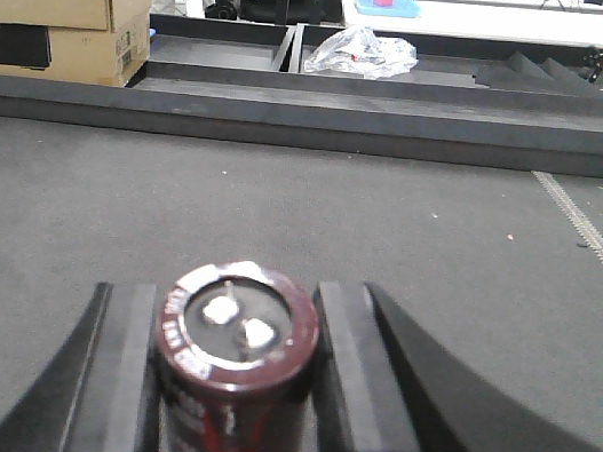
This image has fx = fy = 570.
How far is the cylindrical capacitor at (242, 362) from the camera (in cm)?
9.2
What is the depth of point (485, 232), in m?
0.742
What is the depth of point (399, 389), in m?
0.083
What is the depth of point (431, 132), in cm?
89.8
